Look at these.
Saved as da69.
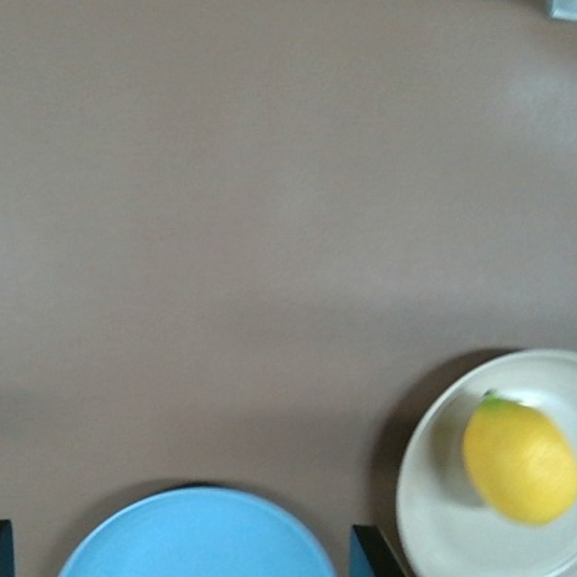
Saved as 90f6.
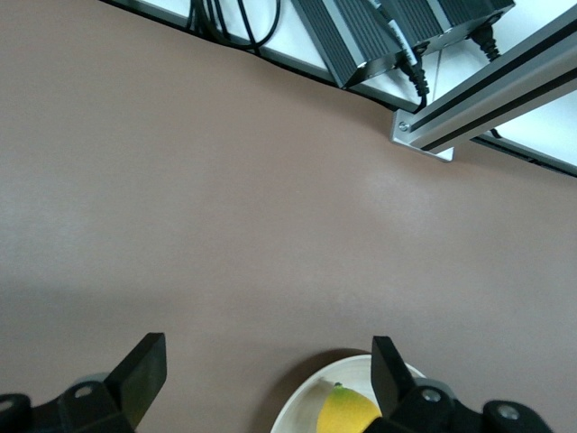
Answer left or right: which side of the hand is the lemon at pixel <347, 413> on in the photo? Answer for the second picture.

Right.

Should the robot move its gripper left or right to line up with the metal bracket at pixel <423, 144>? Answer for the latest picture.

Right.

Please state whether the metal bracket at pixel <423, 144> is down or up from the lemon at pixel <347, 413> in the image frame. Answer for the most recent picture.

Up.

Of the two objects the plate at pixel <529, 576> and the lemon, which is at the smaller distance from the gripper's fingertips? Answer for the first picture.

The lemon.

